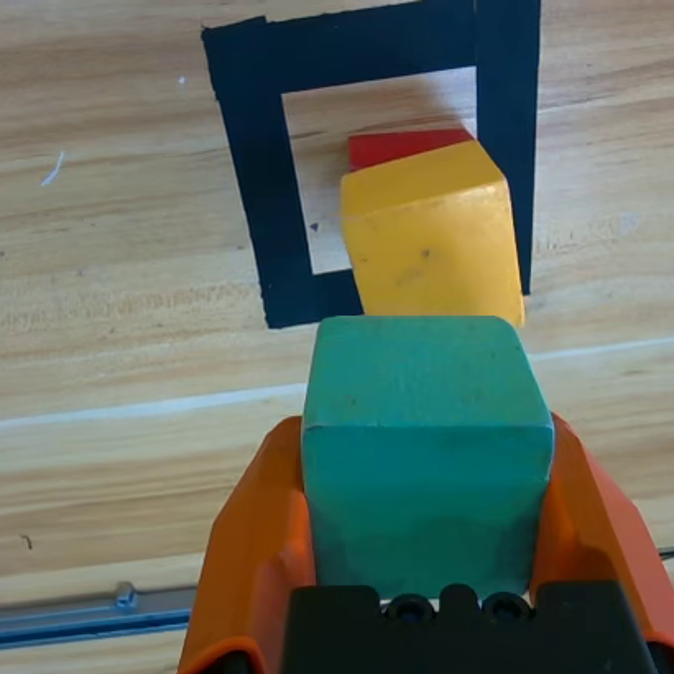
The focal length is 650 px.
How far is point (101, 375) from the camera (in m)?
0.26
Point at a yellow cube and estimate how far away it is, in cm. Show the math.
Pixel: (433, 247)
Edges: (344, 238), (511, 225)
Size in the image = √((511 − 344)² + (238 − 225)²) = 168 px
True size ≈ 3.9 cm
Distance from the camera = focal length × true size / size in the image = 650 × 3.9 / 168 = 15.1 cm
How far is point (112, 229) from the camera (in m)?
0.23
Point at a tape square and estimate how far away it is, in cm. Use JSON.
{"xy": [245, 173], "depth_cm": 21.7}
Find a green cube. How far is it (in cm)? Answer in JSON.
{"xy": [424, 452], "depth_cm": 10.4}
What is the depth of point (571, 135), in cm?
21.6
